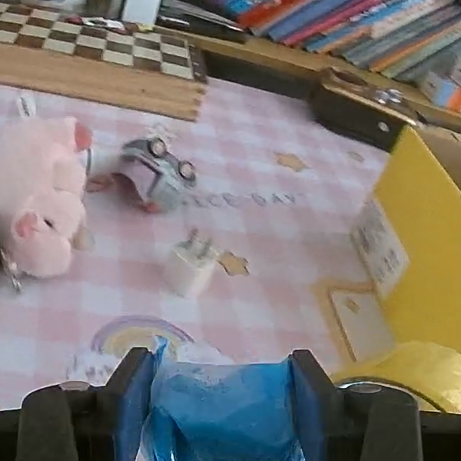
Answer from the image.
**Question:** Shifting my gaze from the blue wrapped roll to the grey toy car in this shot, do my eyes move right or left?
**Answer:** left

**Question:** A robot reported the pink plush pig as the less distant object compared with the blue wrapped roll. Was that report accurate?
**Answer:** no

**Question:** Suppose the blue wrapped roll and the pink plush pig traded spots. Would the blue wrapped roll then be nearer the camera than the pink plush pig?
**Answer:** no

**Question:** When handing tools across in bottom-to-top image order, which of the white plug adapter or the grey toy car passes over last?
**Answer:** the grey toy car

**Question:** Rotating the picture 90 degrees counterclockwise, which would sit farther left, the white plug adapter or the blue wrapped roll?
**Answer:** the white plug adapter

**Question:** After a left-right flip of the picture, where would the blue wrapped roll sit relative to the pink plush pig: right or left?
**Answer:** left

